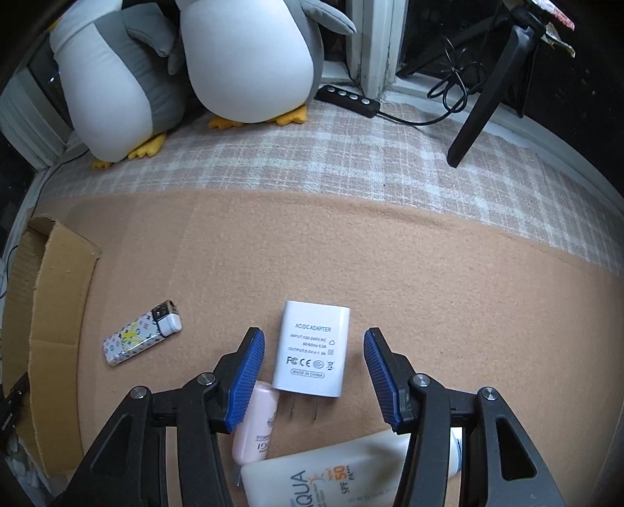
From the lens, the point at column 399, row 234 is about 156 millimeters away.
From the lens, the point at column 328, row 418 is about 122 millimeters away.
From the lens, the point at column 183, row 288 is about 152 millimeters away.
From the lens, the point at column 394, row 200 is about 166 millimeters away.
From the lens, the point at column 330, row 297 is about 145 millimeters away.
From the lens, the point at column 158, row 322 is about 134 millimeters away.
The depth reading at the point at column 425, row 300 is 141 millimeters.
